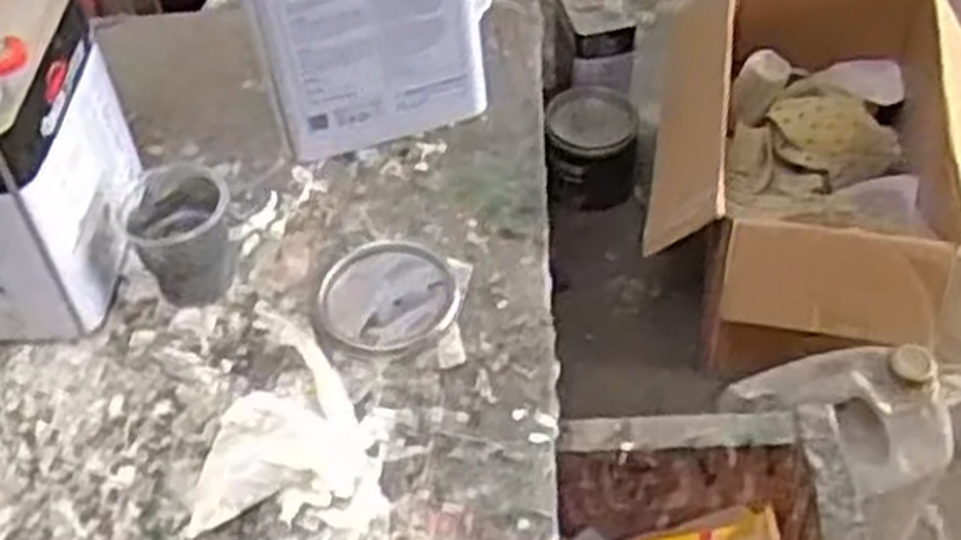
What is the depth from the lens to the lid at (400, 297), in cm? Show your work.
Edges: (315, 297), (463, 297)
Physical size parallel to the image plane ≈ 10.2 cm
Size in the image = 463 - 315 = 148 px
Focal length ≈ 1150 px
Distance from the camera = focal length · physical size / size in the image = 1150 · 10.2 / 148 = 79.3 cm
